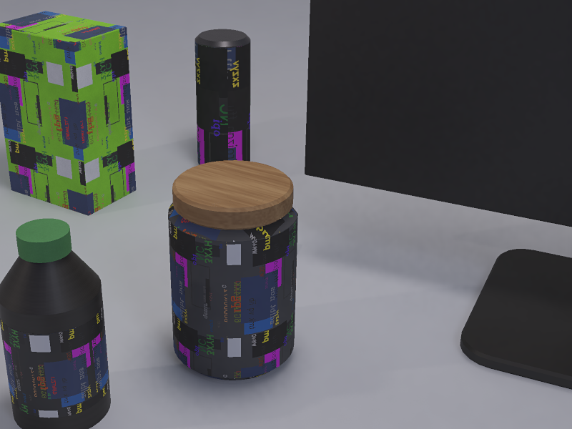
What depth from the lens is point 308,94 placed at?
67.6cm

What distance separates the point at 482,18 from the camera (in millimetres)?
601

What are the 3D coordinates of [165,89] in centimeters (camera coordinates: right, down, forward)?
(-15.0, -15.6, 112.6)

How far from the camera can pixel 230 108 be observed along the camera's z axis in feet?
2.839

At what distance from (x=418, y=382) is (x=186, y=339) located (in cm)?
15.6

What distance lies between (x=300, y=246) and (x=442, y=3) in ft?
0.819

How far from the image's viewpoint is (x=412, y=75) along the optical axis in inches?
25.08

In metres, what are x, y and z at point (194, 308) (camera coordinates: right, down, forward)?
(-0.058, 0.060, 0.573)

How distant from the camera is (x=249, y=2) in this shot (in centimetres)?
155.0

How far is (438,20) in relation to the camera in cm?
61.3

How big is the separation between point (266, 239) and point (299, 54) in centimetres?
76.4

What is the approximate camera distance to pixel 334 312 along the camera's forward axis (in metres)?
0.674

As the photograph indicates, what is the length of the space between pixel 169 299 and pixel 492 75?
288mm

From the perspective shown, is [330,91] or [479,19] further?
[330,91]

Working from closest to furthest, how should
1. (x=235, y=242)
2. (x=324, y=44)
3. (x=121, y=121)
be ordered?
(x=235, y=242), (x=324, y=44), (x=121, y=121)

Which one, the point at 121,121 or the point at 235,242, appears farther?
the point at 121,121

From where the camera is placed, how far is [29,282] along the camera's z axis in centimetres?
50.8

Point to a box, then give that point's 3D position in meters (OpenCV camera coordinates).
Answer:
(67, 110), at (-0.187, -0.089, 0.771)

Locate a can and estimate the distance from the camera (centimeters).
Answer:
(223, 95), 85.8 centimeters
